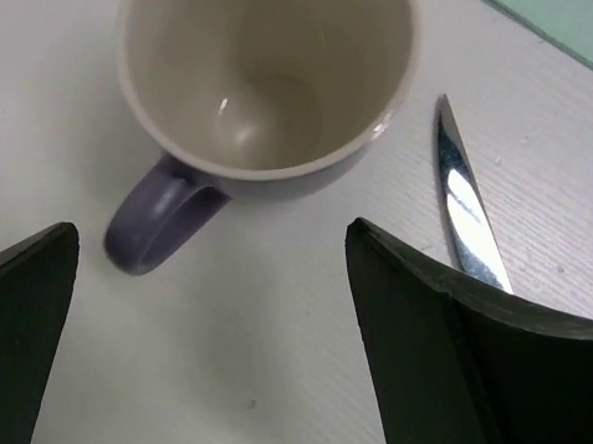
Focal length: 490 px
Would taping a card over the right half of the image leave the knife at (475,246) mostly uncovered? no
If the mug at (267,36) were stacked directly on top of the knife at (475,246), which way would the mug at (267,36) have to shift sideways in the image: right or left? right
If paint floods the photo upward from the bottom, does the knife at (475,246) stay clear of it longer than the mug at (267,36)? no
